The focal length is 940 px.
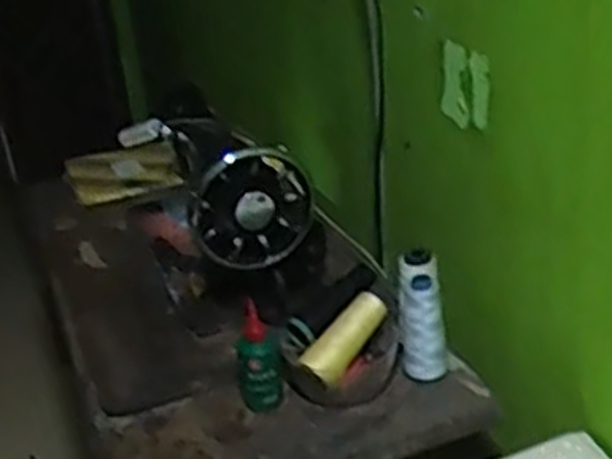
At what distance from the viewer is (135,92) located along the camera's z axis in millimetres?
2554

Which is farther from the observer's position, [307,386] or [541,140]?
[307,386]

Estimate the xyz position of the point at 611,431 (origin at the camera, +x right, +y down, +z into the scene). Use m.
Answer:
(0.277, 0.183, 0.846)

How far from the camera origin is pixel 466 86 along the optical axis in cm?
92.0

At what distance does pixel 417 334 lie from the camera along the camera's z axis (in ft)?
3.079

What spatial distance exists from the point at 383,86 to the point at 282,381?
351 millimetres

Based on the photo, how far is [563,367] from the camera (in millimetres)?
886

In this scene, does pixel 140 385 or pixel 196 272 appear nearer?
pixel 140 385

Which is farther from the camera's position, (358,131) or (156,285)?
(358,131)

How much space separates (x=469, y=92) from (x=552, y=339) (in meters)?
0.252

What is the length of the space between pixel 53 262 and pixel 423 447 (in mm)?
670

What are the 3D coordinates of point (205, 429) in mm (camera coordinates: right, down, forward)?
(-99, 199, 936)

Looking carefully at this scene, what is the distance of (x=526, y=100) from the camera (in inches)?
33.62

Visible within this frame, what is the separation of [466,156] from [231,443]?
37.9 centimetres

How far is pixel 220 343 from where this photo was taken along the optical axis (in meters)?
1.016

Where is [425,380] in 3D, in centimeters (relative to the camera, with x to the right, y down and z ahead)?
(12.3, 15.6, 96.9)

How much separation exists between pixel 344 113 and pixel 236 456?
1.796 ft

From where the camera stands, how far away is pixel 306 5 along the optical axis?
1212 millimetres

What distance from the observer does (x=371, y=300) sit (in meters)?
0.970

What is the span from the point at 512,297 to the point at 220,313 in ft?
1.045

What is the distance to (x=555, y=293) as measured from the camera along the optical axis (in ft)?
2.831

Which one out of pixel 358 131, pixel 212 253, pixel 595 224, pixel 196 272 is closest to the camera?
pixel 595 224

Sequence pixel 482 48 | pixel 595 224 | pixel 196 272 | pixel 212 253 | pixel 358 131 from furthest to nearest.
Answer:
pixel 358 131 → pixel 196 272 → pixel 212 253 → pixel 482 48 → pixel 595 224
